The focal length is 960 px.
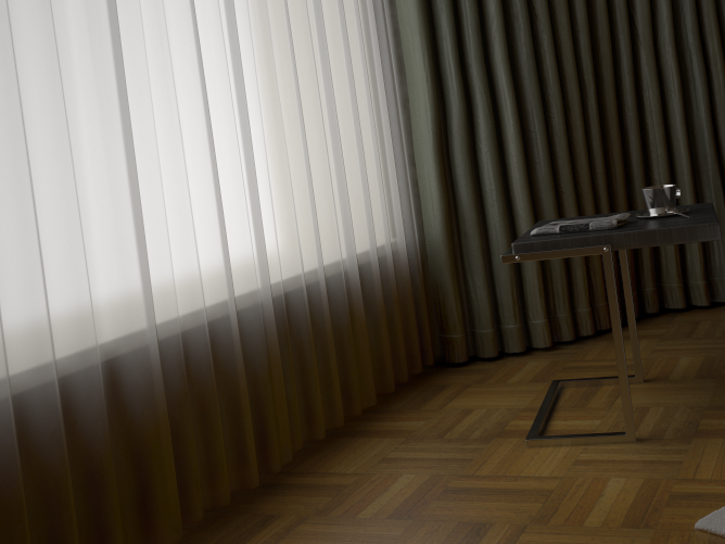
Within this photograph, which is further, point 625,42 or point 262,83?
point 625,42

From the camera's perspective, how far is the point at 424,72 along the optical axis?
10.8ft

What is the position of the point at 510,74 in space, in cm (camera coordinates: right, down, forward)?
(53, -70, 334)

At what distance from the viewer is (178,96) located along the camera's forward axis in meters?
2.27

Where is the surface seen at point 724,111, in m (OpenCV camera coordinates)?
(1.43, -0.63, 3.66)

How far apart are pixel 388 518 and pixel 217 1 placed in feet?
4.22

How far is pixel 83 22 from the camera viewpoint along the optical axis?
2.00 metres

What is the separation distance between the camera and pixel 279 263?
8.52 ft

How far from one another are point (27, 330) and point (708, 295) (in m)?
2.71

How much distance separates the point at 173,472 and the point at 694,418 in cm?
131

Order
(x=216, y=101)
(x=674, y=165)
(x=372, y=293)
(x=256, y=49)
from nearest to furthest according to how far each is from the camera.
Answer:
1. (x=216, y=101)
2. (x=256, y=49)
3. (x=372, y=293)
4. (x=674, y=165)

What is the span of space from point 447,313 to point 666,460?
1.26 m

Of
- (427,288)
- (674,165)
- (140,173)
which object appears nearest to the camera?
(140,173)

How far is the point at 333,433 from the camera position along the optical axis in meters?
2.88

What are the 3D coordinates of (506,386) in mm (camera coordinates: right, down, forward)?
(459, 360, 3100)

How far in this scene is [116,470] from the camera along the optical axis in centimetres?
206

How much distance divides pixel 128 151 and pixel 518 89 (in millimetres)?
1762

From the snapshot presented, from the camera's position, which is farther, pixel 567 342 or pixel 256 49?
pixel 567 342

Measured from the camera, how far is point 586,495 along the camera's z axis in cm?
213

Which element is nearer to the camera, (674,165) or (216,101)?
(216,101)

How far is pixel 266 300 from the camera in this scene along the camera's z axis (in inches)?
98.8

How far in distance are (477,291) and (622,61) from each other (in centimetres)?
108

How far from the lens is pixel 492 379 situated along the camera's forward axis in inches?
126
